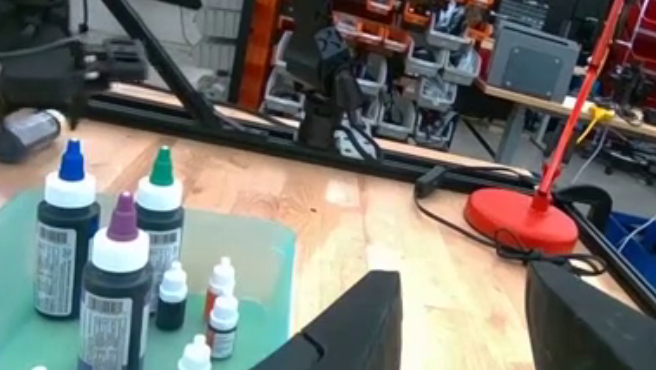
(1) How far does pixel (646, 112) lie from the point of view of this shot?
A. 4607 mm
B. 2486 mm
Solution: B. 2486 mm
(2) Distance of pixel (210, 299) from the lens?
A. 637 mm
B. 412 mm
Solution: B. 412 mm
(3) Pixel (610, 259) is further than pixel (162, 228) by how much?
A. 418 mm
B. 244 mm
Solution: B. 244 mm
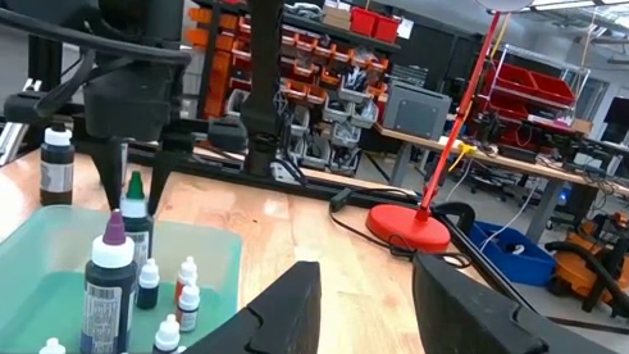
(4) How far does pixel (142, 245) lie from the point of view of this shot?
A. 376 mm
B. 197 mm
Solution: A. 376 mm
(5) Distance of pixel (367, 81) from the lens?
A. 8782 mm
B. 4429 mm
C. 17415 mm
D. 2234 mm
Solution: D. 2234 mm
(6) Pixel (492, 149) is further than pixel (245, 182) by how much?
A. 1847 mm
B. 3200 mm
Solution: A. 1847 mm
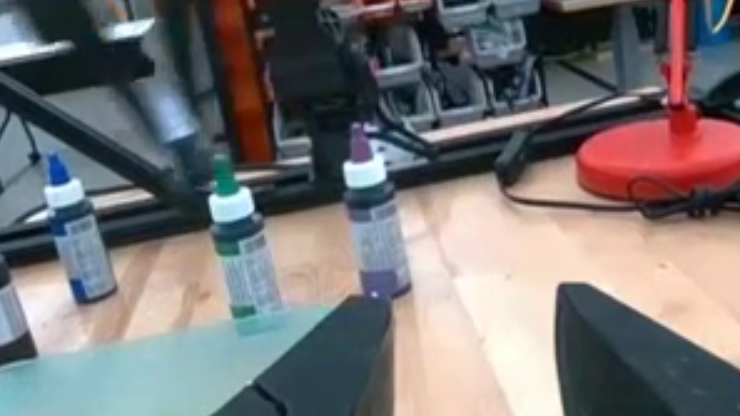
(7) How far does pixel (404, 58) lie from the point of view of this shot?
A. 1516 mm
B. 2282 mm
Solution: B. 2282 mm
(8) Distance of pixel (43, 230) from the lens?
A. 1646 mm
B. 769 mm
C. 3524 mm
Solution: B. 769 mm
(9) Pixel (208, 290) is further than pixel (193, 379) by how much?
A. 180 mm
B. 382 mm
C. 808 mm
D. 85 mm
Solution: A. 180 mm
